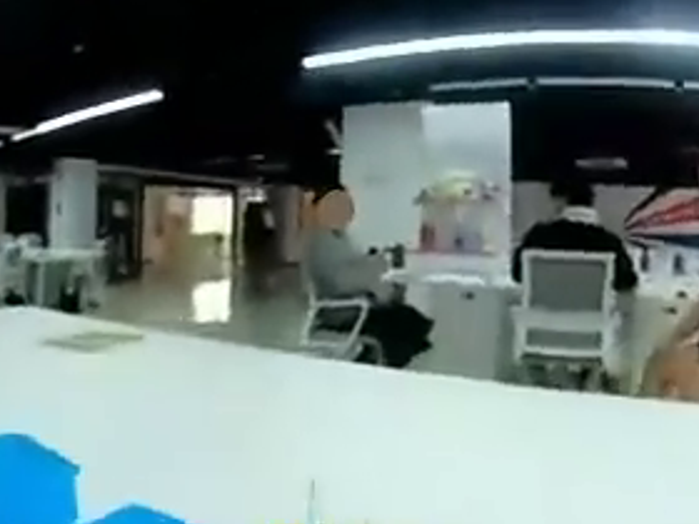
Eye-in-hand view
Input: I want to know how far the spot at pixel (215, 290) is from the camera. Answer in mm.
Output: Around 4334 mm.
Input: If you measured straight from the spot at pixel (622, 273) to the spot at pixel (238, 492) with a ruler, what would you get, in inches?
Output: 89.7 in
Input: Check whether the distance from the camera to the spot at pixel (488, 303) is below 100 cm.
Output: No
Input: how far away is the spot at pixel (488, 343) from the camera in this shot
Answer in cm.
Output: That's 297.3 cm.
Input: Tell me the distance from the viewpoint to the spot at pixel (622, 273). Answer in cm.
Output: Looks like 226.1 cm.
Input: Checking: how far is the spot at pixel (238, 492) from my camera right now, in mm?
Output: 473 mm or so.
